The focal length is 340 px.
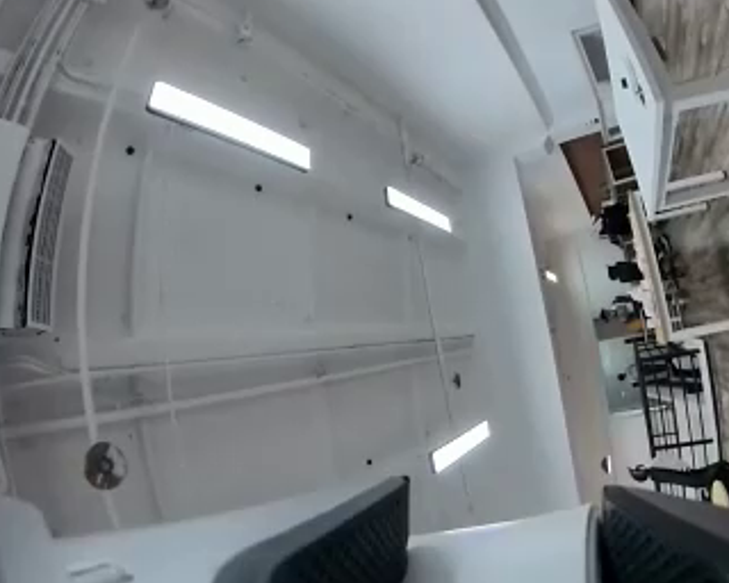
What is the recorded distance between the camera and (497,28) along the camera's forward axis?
2.720 meters

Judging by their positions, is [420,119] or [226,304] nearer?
[226,304]

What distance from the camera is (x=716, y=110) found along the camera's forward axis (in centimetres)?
124.4

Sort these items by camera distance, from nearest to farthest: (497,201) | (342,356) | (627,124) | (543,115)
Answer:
(627,124), (342,356), (543,115), (497,201)

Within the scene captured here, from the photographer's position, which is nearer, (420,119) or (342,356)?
(342,356)

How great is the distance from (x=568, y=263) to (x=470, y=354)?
2.525 meters

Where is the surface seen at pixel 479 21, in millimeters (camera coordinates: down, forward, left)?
(-2495, 2632, -824)

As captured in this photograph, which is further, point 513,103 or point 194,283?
point 513,103

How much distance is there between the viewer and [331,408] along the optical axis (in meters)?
2.987

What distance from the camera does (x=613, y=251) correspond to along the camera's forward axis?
15.678 feet

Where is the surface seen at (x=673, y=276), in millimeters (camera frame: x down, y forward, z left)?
(-322, 3712, -4475)

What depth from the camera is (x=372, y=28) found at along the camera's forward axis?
2814mm

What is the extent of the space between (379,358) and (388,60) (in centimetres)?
295.4

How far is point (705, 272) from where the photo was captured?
7.422ft

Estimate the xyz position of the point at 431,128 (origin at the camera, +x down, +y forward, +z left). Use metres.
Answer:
(-2.115, 4.261, -0.751)

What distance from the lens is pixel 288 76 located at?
3040mm

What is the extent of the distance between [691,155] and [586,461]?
5183 millimetres

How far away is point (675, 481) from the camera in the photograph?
1633 millimetres

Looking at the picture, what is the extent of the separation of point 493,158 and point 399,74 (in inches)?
85.13

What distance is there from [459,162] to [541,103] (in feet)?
5.219

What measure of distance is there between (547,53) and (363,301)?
3262 millimetres

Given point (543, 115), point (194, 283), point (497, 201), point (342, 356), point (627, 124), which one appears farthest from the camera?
point (497, 201)

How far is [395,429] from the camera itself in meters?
3.461
